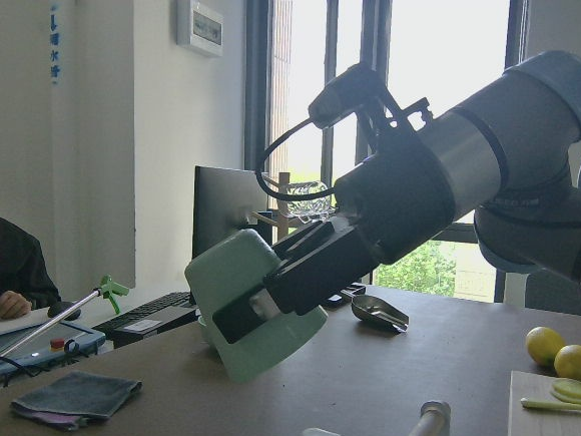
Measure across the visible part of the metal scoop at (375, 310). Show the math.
True size ≈ 13.7 cm
Edge pixels: (351, 303), (408, 320)
Apparent size = √((408 - 351)² + (320 - 303)²) = 59 px
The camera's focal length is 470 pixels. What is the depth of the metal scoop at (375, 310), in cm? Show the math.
Depth = focal length · true size / apparent size = 470 · 13.7 / 59 = 109.1 cm
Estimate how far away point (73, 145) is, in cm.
221.7
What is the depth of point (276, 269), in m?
0.324
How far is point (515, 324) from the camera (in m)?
1.115
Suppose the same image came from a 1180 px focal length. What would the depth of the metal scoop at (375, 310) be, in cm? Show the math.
Depth = focal length · true size / apparent size = 1180 · 13.7 / 59 = 274.0 cm
